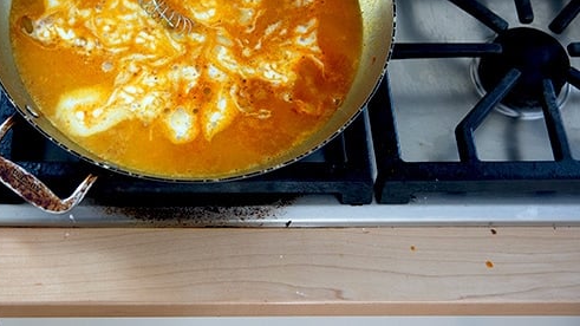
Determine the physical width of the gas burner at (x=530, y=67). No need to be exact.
About 8 cm
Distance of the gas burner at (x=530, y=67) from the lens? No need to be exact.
About 112 cm
